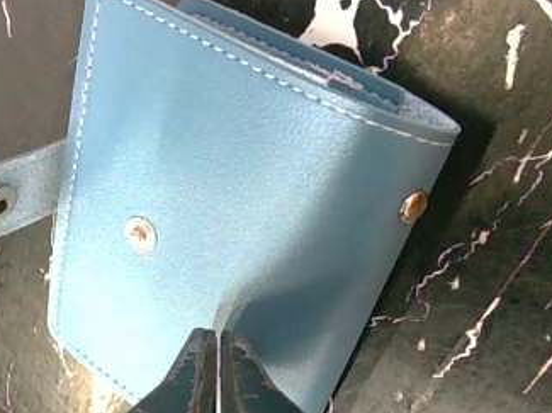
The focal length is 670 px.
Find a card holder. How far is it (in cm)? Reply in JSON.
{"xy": [245, 169], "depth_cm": 13.2}
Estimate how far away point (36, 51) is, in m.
0.191
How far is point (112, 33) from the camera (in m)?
0.139
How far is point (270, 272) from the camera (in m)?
0.138
